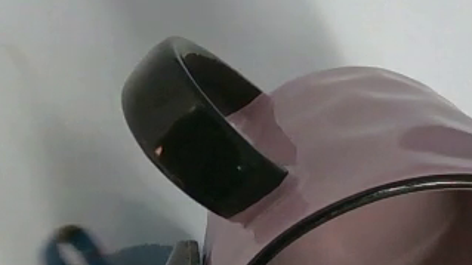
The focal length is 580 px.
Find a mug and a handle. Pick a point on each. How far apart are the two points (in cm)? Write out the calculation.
Mug: pixel (391, 216), depth ≈ 17.4 cm
Handle: pixel (181, 94), depth ≈ 10.9 cm
Gap across the image ≈ 6.4 cm
Depth gap = 17.4 - 10.9 = 6.5 cm
Distance = √(gap across the image² + depth gap²) = √(6.4² + 6.5²) = 9.1 cm
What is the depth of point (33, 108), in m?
0.312
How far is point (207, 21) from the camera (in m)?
0.290
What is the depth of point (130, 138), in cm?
30.7
